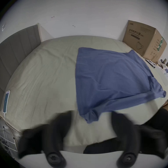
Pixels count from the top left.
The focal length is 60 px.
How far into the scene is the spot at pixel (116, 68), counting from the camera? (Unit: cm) 30.7 centimeters
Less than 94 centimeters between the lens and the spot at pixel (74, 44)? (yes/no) yes
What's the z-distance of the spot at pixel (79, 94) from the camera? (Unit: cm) 21.7 centimeters
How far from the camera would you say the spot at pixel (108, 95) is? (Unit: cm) 20.8 centimeters
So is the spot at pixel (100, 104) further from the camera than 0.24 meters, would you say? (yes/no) no
